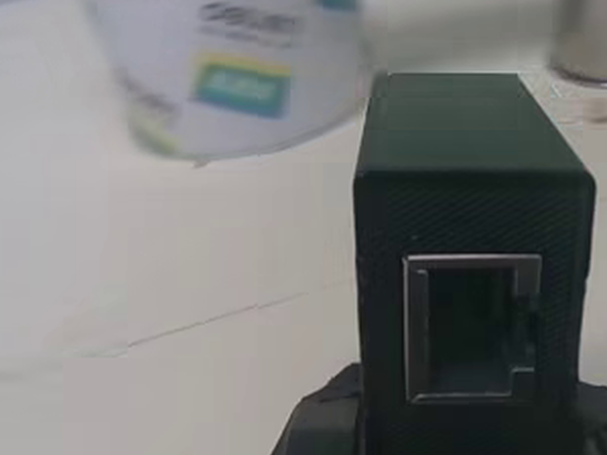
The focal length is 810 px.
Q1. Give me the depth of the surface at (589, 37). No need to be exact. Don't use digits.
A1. Twenty-eight centimetres

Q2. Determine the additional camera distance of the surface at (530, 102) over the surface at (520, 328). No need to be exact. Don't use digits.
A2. Two centimetres

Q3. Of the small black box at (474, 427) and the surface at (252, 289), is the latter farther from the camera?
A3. Yes

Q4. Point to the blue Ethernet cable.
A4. Not visible

